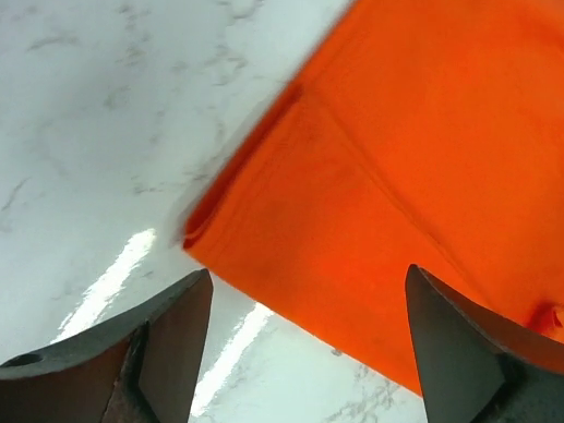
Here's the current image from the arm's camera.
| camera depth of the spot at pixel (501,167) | 34.3cm. |
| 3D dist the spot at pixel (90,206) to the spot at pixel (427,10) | 22.6cm. |
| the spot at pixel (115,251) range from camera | 20.1cm. |
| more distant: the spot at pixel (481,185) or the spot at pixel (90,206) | The spot at pixel (481,185). |
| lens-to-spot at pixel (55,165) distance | 18.2cm. |
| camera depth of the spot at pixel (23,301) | 18.6cm. |
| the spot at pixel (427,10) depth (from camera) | 26.5cm. |
